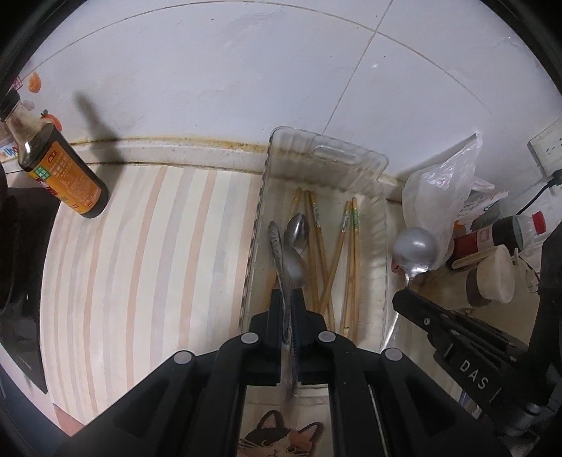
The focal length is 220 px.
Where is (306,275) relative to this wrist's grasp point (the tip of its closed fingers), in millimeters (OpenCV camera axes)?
(31, 11, 136)

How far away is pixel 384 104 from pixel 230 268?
25.3cm

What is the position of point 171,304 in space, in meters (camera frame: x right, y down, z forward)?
(-0.134, 0.080, 0.228)

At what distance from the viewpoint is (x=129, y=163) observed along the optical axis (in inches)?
10.60

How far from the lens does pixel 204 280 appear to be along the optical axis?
0.803ft

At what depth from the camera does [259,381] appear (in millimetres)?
66

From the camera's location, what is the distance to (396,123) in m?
0.188

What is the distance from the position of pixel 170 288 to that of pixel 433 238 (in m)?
0.309

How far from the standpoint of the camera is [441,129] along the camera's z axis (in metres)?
0.172

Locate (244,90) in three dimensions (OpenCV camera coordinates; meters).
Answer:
(-0.037, -0.147, 0.175)

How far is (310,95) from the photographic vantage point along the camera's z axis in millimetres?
176

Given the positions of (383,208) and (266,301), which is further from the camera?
(383,208)

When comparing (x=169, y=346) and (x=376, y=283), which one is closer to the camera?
(x=169, y=346)

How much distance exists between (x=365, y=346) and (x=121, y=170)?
449 millimetres

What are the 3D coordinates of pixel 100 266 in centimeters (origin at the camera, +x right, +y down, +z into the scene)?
(-25.1, 3.9, 21.7)

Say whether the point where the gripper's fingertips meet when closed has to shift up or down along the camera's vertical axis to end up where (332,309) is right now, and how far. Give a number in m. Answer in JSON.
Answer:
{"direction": "down", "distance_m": 0.056}

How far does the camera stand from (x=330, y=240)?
0.287 m

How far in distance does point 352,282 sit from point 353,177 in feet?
0.478

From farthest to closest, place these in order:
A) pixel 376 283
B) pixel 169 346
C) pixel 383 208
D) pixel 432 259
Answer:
pixel 383 208 > pixel 376 283 > pixel 169 346 > pixel 432 259

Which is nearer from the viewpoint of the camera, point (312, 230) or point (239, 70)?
point (239, 70)

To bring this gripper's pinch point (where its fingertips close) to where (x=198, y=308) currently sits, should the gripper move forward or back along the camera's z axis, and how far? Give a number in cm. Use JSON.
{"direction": "forward", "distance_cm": 10.3}

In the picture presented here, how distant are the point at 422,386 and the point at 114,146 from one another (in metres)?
0.399

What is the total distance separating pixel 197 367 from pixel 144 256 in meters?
0.227

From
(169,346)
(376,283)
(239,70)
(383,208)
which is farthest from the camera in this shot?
(383,208)

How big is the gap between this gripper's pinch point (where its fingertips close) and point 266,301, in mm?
127

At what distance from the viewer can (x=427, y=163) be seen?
0.763ft

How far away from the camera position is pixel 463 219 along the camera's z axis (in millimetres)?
207
